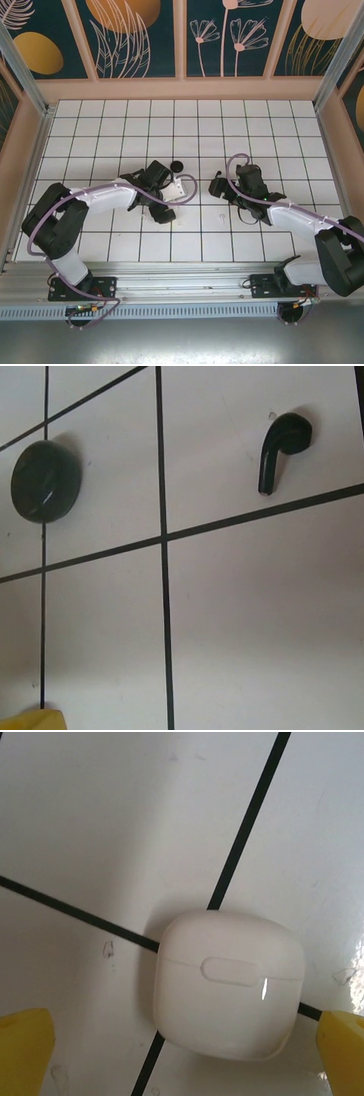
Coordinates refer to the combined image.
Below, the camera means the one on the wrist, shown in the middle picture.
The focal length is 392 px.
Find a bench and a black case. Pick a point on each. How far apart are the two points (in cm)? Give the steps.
Bench: pixel (276, 619), depth ≈ 15.5 cm
Black case: pixel (45, 481), depth ≈ 21.9 cm
Offset in the image plane ≈ 14.2 cm
Depth offset = 21.9 - 15.5 = 6.4 cm
Straight-line distance = √(offset in the image plane² + depth offset²) = √(14.2² + 6.4²) = 15.6 cm
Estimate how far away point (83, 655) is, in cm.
21.6
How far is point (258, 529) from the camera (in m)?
0.164
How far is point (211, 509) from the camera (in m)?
0.178
